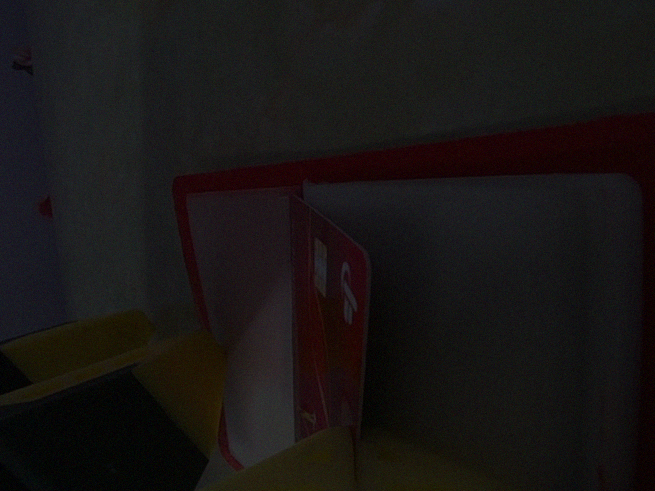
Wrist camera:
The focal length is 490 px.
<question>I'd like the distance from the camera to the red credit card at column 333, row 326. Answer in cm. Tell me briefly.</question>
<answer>Roughly 10.6 centimetres from the viewpoint.</answer>
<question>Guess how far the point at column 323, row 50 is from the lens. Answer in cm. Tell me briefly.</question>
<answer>Around 11.4 centimetres.</answer>
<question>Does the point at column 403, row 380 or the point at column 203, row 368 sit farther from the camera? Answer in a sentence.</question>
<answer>The more distant is the point at column 203, row 368.</answer>
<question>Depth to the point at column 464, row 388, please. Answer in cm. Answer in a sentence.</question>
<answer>I'd estimate 8.5 centimetres.</answer>
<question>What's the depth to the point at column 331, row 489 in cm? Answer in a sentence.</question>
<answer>The camera is 6.8 centimetres from the point at column 331, row 489.</answer>
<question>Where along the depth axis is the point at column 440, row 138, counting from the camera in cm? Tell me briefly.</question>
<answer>Approximately 8.8 centimetres.</answer>
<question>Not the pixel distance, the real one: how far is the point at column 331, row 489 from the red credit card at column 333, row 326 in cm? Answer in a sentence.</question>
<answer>My estimate is 4.2 centimetres.</answer>
